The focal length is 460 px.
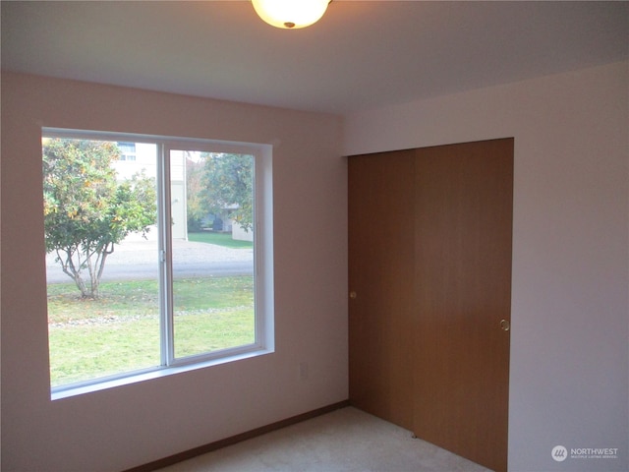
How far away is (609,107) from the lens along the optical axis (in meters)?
2.43

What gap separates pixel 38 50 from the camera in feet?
7.19

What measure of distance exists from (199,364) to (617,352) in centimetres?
263

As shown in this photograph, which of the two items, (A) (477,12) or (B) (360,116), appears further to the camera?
(B) (360,116)

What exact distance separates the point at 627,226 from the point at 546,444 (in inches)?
53.0

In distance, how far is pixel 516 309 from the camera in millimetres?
2865

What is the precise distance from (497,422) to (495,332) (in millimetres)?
579

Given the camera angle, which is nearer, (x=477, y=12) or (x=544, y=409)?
(x=477, y=12)

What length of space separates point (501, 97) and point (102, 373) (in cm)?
310

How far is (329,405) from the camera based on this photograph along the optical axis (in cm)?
400

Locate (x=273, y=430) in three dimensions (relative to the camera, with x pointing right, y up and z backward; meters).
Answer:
(-0.32, -1.52, -3.63)

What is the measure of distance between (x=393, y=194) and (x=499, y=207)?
90 centimetres

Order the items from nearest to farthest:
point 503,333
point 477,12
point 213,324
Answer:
point 477,12 < point 503,333 < point 213,324

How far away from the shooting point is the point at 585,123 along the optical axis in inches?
99.4

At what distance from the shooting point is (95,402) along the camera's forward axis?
2.87m

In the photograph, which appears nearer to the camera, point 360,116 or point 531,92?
point 531,92

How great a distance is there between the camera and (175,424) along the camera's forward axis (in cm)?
318

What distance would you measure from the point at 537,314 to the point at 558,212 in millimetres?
613

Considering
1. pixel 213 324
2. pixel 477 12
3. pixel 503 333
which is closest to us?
pixel 477 12

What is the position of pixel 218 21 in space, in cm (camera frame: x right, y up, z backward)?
(-38, 86, -186)

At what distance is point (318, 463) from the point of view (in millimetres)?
3141

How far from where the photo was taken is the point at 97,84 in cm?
281

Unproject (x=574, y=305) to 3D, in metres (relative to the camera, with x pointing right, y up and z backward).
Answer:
(1.46, -0.39, -2.60)
